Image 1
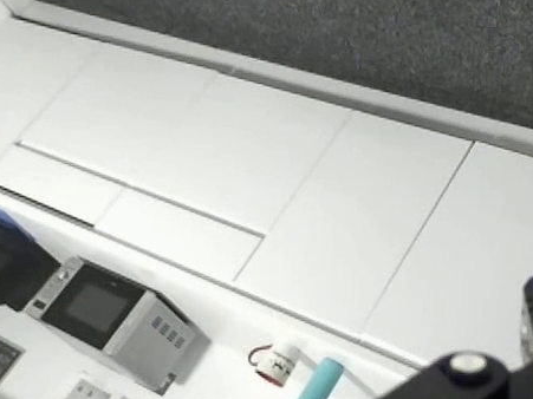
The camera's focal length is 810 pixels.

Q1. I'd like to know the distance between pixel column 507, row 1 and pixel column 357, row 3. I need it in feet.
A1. 2 feet

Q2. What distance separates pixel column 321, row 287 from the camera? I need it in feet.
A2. 7 feet

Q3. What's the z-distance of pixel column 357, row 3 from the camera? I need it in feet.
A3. 8 feet

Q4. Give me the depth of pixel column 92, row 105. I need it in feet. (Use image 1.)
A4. 10 feet

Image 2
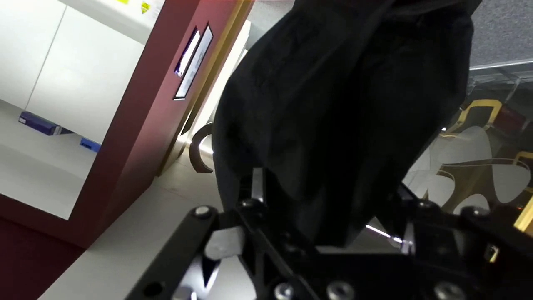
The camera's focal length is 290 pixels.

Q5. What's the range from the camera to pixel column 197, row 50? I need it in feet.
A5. 7 feet

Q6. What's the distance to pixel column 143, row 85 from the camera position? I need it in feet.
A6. 6 feet

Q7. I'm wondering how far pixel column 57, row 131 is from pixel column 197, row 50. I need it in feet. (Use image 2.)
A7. 4 feet

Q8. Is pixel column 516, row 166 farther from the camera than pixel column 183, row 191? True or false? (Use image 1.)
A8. False

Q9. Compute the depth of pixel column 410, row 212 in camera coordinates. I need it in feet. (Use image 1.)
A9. 8 feet

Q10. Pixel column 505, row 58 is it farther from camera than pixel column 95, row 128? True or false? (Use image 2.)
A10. True

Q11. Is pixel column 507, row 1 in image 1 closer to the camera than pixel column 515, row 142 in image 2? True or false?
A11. True

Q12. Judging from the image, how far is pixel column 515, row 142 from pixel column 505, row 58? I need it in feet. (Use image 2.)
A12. 3 feet

